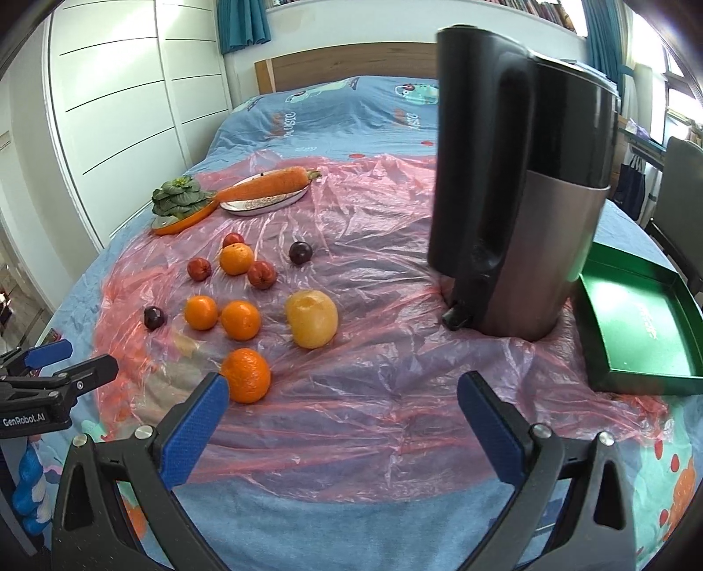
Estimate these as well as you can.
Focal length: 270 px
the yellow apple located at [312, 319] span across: 0.044 m
